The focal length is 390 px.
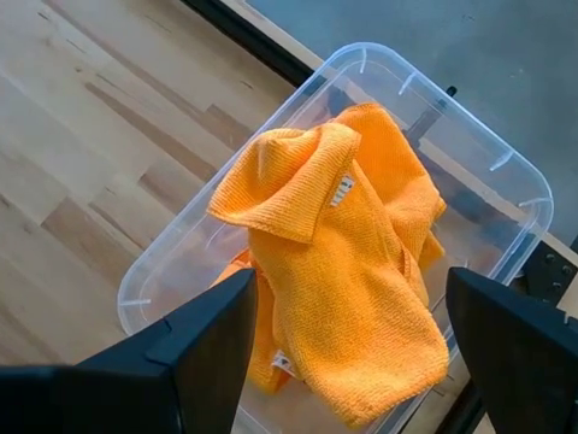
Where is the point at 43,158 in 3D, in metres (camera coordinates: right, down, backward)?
(-0.249, -0.060, -0.418)

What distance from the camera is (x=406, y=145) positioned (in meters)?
0.322

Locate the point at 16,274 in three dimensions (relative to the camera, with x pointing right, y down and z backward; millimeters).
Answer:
(-264, 56, -400)

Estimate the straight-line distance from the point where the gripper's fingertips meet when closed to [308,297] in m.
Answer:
0.146

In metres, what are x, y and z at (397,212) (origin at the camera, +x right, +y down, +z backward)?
(0.084, -0.003, -0.295)

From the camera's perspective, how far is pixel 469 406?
36.1 cm

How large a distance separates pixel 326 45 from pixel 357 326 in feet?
4.278

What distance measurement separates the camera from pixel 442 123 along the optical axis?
0.295 meters

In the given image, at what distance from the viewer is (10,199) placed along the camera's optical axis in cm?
41.2

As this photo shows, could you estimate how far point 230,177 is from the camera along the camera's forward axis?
24.8 cm

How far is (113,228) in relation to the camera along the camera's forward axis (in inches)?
15.96

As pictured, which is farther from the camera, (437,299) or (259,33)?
(259,33)

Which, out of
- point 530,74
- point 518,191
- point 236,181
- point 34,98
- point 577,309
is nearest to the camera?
point 236,181

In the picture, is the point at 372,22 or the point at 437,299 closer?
the point at 437,299

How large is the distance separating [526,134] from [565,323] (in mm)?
1493

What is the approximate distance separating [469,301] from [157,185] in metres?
0.372

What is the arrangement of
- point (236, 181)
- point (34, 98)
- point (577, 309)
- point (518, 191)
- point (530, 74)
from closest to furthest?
1. point (236, 181)
2. point (518, 191)
3. point (577, 309)
4. point (34, 98)
5. point (530, 74)

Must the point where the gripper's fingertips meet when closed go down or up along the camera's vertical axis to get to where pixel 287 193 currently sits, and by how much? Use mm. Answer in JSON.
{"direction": "up", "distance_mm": 33}

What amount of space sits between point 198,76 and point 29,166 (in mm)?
194

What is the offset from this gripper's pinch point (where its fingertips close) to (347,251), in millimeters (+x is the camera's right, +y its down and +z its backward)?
(20, 4, -152)

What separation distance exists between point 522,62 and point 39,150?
4.997ft

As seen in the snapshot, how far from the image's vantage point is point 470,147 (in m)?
0.295

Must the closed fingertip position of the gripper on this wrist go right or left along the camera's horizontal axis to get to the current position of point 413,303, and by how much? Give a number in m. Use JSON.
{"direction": "right", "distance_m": 0.063}

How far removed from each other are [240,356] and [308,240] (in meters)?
0.158

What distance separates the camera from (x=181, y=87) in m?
0.429

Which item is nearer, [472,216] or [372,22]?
[472,216]

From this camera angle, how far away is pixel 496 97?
4.349ft
